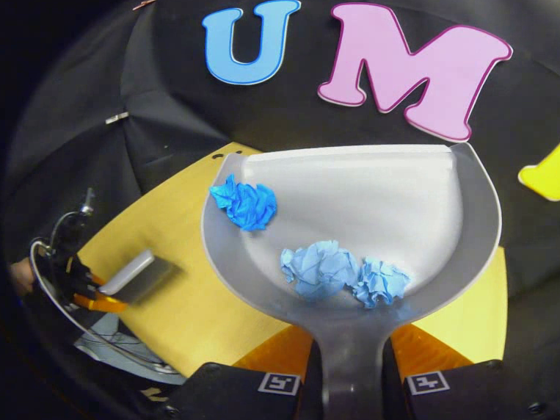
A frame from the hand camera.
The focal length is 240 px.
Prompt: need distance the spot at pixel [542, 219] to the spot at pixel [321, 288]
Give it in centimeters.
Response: about 61.9 cm

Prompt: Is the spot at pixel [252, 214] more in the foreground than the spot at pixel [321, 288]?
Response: nope

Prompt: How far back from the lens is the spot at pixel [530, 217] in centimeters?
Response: about 32.1 cm

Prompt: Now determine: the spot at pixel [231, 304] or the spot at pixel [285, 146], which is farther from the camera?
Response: the spot at pixel [285, 146]

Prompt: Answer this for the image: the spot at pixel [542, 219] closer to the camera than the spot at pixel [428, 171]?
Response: nope

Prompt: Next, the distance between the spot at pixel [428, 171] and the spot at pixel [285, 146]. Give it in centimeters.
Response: about 57.6 cm

